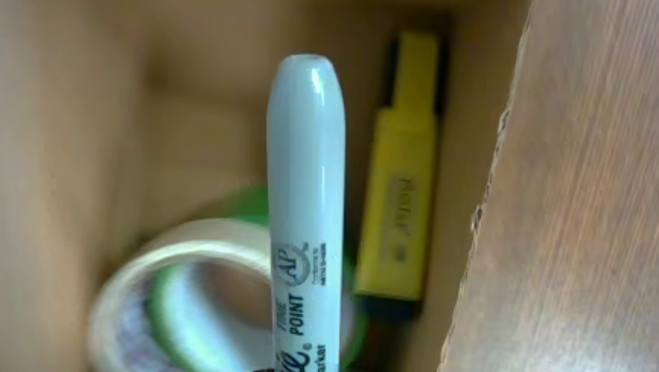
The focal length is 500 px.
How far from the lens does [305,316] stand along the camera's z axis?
8.0 centimetres

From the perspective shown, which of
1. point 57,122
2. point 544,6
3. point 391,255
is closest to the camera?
point 391,255

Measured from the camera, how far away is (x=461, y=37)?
20.0 cm

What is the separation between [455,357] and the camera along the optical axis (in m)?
0.27

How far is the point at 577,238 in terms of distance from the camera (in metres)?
0.25

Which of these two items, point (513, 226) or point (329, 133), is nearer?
point (329, 133)

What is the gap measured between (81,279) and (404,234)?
181 mm

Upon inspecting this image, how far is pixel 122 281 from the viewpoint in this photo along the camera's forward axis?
196 mm

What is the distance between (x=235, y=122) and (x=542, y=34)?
14.3 cm

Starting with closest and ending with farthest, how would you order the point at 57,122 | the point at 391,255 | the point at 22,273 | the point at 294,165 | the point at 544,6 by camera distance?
the point at 294,165 → the point at 391,255 → the point at 544,6 → the point at 57,122 → the point at 22,273

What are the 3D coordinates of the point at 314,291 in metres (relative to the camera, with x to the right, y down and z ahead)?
(-0.003, 0.017, 0.079)

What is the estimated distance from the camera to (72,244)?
0.26 metres

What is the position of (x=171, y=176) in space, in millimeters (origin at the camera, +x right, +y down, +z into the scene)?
(-79, -5, 245)

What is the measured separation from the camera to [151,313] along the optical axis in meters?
0.22

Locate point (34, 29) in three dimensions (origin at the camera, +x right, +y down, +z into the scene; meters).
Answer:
(-0.137, -0.072, 0.228)

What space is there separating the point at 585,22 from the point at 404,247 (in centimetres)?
12.7

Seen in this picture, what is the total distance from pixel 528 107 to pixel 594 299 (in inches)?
4.23

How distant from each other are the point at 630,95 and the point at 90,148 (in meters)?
0.26

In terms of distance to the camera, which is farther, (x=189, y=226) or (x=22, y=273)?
(x=22, y=273)

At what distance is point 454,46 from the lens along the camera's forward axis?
20.7 cm

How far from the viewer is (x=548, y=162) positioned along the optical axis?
236mm

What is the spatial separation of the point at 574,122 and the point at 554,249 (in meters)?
0.06

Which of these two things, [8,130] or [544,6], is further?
[8,130]
